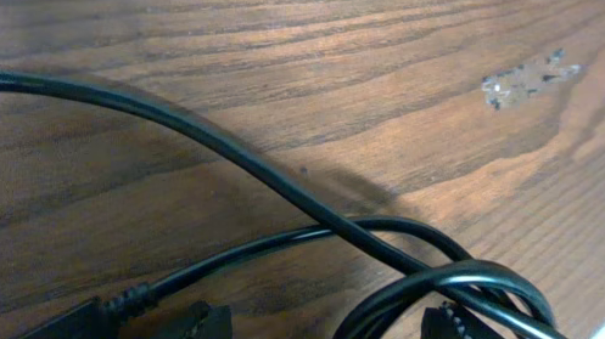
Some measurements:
Question: How far off is the point at 190,156 from whoever took this picture? Answer in centimeters. Return JSON.
Answer: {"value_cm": 11.1}

Question: If I'm looking through this camera, how far away is the point at 558,165? Answer in centimeters. Return JSON.
Answer: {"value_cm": 17.7}

Question: Distance of the point at 21,60 from camera < 21cm? Return JSON.
Answer: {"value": true}

Question: For this image, determine the depth of the point at 538,91. Answer in centimeters. Return JSON.
Answer: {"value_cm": 18.7}

Question: How far is the point at 163,163 from where the picture was taken? Answer in centimeters. Return JSON.
Answer: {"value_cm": 10.8}

Question: Is the camera closer to the point at 500,142 than to the point at 262,265? Return JSON.
Answer: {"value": false}

